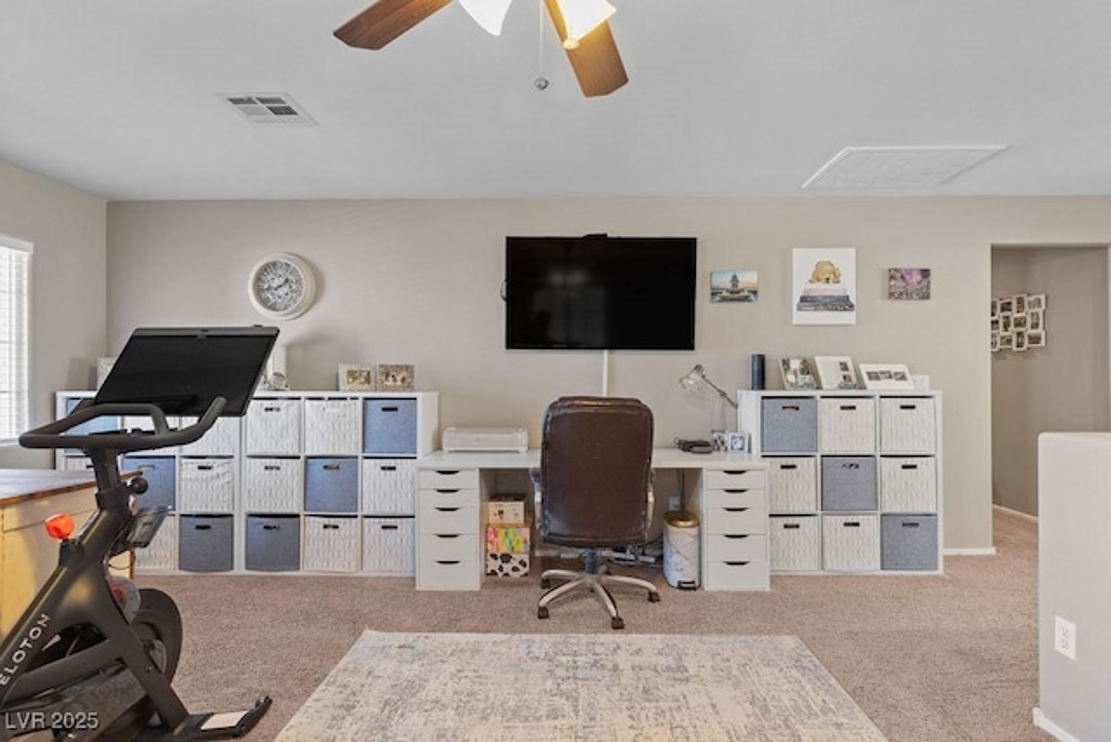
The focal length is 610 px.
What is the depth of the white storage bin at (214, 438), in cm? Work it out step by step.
Opposite edges: (180, 427), (240, 427)
True size ≈ 37.4 cm
Size in pixels = 240 − 180 = 60 px
Distance = focal length × true size ÷ size in pixels = 610 × 37.4 ÷ 60 = 380.2 cm
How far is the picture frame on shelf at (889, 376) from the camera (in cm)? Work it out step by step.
Opposite edges: (860, 376), (912, 376)
True size ≈ 33.6 cm
Size in pixels = 912 − 860 = 52 px
Distance = focal length × true size ÷ size in pixels = 610 × 33.6 ÷ 52 = 394.2 cm
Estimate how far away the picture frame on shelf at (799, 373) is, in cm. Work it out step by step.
Opposite edges: (781, 373), (815, 373)
True size ≈ 21.8 cm
Size in pixels = 815 − 781 = 34 px
Distance = focal length × true size ÷ size in pixels = 610 × 21.8 ÷ 34 = 391.1 cm
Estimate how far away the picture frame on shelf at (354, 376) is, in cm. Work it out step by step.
Opposite edges: (337, 377), (375, 377)
True size ≈ 24.4 cm
Size in pixels = 375 − 337 = 38 px
Distance = focal length × true size ÷ size in pixels = 610 × 24.4 ÷ 38 = 391.7 cm
